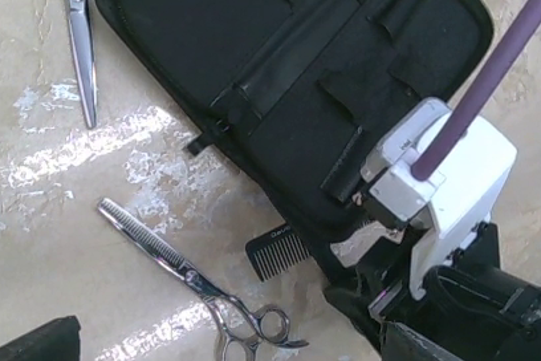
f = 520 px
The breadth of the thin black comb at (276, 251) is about 38 millimeters.
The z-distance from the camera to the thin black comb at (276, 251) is 348 millimeters.
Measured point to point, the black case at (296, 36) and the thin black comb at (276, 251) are 140 millimeters apart.
